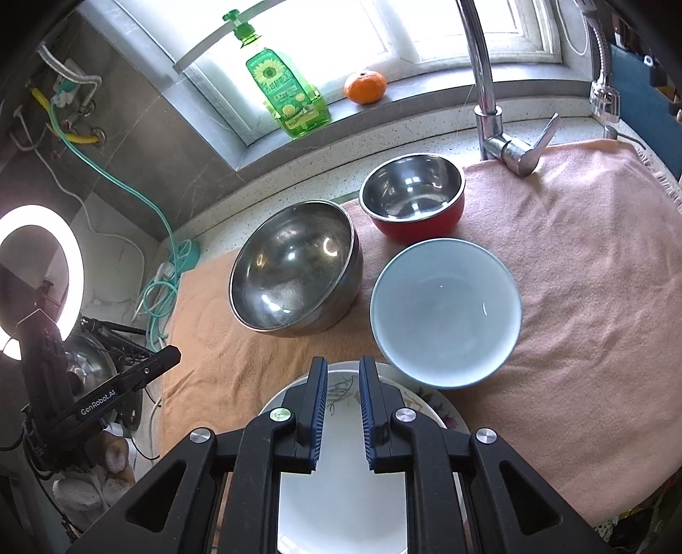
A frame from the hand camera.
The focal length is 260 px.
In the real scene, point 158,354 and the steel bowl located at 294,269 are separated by 166 mm, point to point.
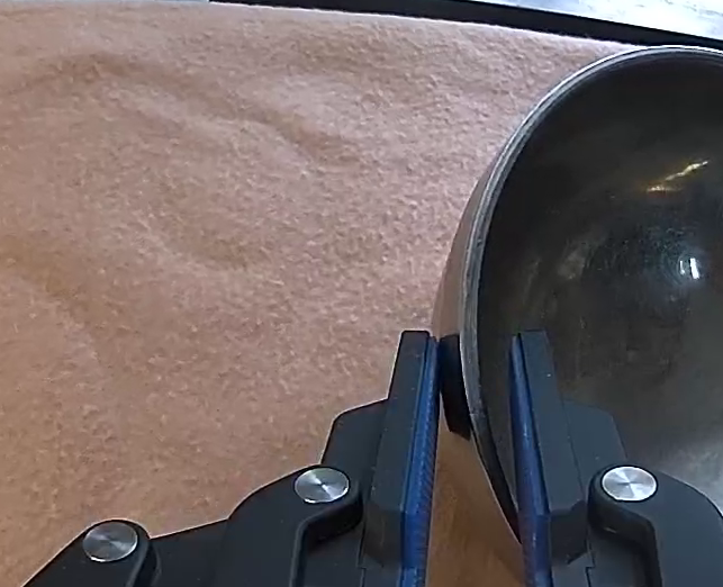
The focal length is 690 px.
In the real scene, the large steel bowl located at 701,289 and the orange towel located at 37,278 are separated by 177 mm, point to point.
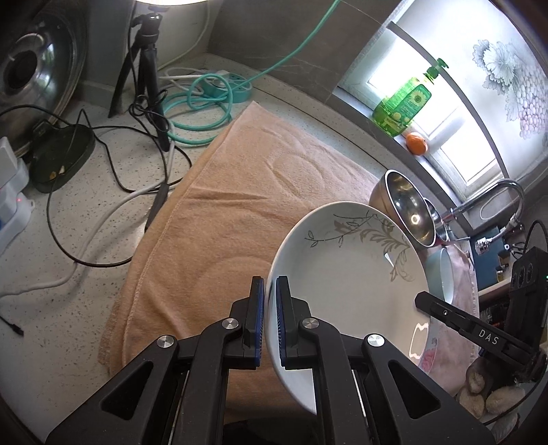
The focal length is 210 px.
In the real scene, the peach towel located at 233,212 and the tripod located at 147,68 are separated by 225 mm, point to point.
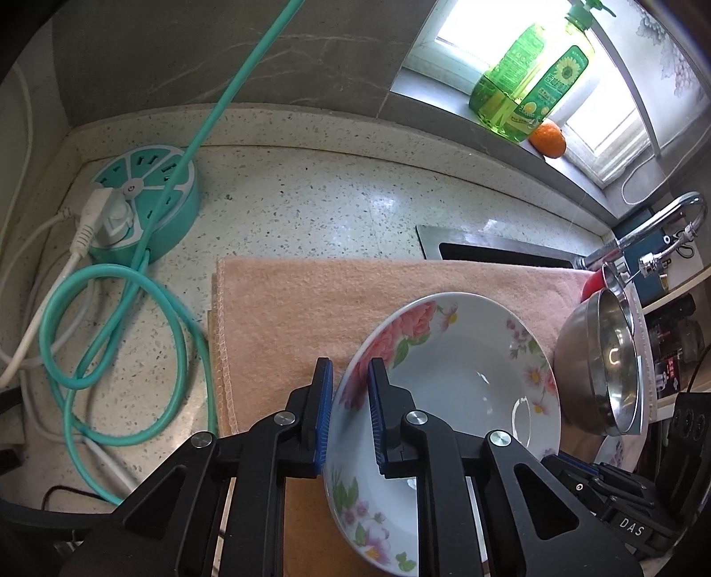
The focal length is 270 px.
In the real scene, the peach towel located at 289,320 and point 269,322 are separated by 11 mm, point to point.
